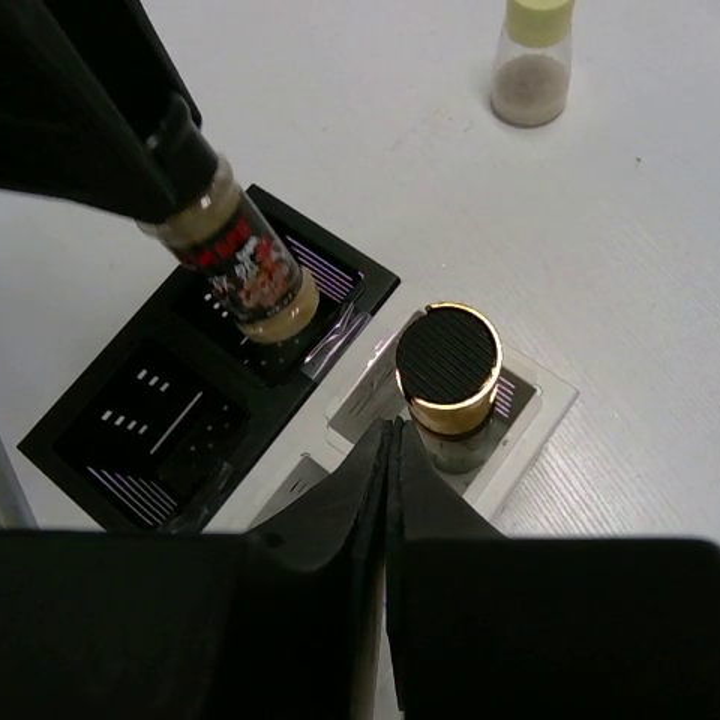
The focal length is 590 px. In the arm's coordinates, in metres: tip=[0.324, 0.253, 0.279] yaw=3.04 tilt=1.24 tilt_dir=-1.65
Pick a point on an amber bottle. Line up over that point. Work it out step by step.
Amber bottle: pixel (450, 384)
Spot straight below the gripper: (436, 529)
Offset right in the image: about 0.014 m
Offset up in the image: about 0.035 m
Image right, in the arm's axes = (cos(yaw), sin(yaw)) = (cos(3.04), sin(3.04)) = (-0.995, 0.101)
Image up, in the arm's axes = (-sin(yaw), cos(yaw)) = (-0.101, -0.995)
Move = offset right * image right + offset up * image up = 0.014 * (-0.995, 0.101) + 0.035 * (-0.101, -0.995) = (-0.017, -0.033) m
New position = tip + move = (0.324, 0.253) + (-0.017, -0.033) = (0.307, 0.220) m
Length of the move = sqrt((-0.017)^2 + (-0.033)^2) = 0.037 m
Lined up before moving (within 0.02 m)? 0.037 >= 0.02, so no
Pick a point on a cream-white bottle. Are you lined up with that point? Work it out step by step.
Cream-white bottle: pixel (534, 59)
Spot straight below the gripper: (436, 529)
Offset right in the image: about 0.075 m
Offset up in the image: about 0.322 m
Image right, in the arm's axes = (cos(yaw), sin(yaw)) = (cos(3.04), sin(3.04)) = (-0.995, 0.101)
Image up, in the arm's axes = (-sin(yaw), cos(yaw)) = (-0.101, -0.995)
Move = offset right * image right + offset up * image up = 0.075 * (-0.995, 0.101) + 0.322 * (-0.101, -0.995) = (-0.107, -0.313) m
New position = tip + move = (0.324, 0.253) + (-0.107, -0.313) = (0.217, -0.060) m
Length of the move = sqrt((-0.107)^2 + (-0.313)^2) = 0.331 m
Lined up (within 0.02 m)? 0.331 >= 0.02, so no
